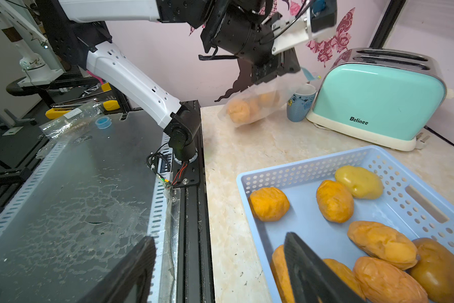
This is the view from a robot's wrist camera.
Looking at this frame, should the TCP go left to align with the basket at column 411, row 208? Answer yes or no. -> no
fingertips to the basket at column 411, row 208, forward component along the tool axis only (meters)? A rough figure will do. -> approximately 0.19 meters
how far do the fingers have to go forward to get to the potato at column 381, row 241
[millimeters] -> approximately 124 millimeters
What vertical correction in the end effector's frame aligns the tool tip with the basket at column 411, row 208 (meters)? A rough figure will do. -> down by 0.16 meters
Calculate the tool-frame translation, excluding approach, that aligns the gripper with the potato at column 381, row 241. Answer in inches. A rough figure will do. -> right by 10 inches and down by 6 inches
